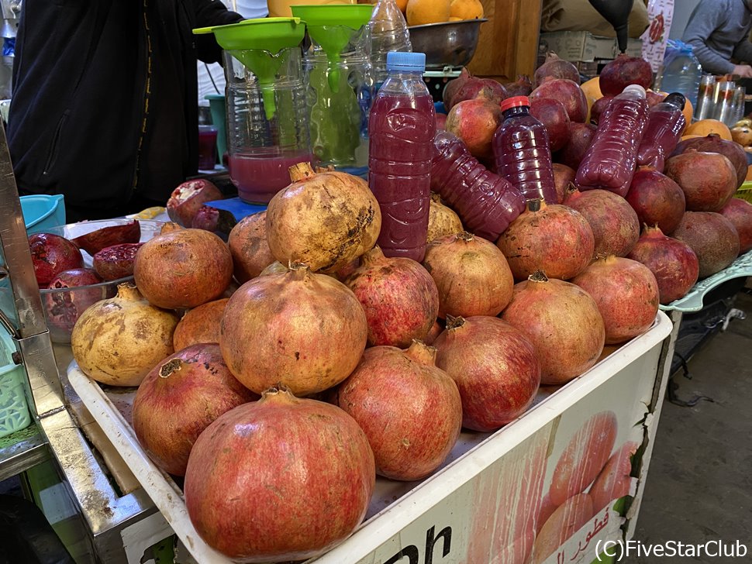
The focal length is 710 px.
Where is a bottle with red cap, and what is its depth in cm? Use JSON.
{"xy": [524, 151], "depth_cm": 85.3}
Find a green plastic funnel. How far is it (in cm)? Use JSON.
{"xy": [260, 48], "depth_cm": 82.0}
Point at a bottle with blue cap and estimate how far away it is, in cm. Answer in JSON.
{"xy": [402, 155], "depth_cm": 68.5}
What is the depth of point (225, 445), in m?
0.497
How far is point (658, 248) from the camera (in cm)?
89.0
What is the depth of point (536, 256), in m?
0.753
